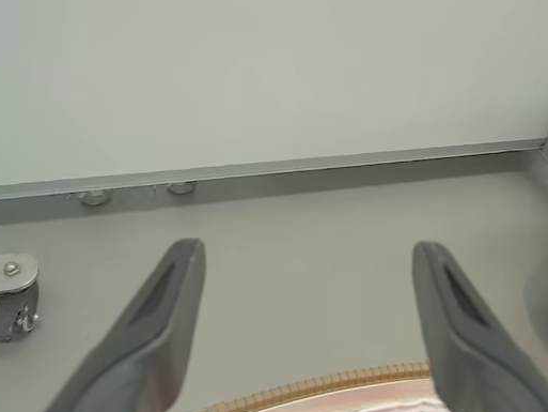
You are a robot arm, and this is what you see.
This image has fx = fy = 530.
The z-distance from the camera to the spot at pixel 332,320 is 59 centimeters.
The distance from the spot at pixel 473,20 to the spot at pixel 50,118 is 48 centimeters.
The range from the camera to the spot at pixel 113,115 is 56 centimeters.
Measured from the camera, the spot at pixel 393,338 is 58 centimeters away.
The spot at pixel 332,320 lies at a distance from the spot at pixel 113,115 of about 33 centimeters.
